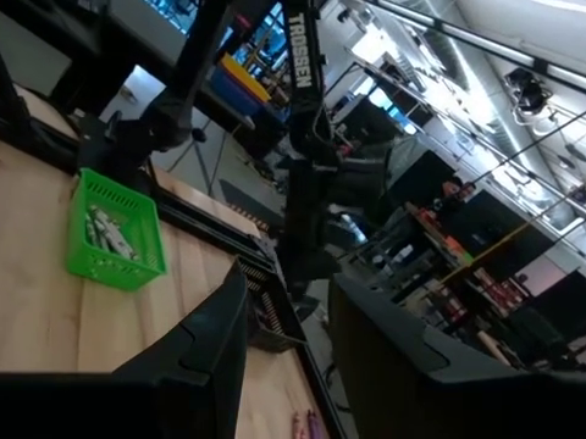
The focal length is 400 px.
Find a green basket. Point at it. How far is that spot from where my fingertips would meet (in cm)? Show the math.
Where the fingertips would meet: at (289, 288), depth ≈ 10.9 cm
Green basket: at (97, 264), depth ≈ 45.2 cm
Forward = object depth − fingertip depth = 45.2 − 10.9 = 34.3 cm
Right of the fingertips ≈ -18.7 cm
Down from the fingertips ≈ 3.1 cm
Distance = √(forward² + right² + down²) = √(34.3² + (-18.7)² + 3.1²) = 39.2 cm
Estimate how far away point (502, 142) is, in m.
4.720
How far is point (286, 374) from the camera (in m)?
0.616
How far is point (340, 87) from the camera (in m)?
5.036
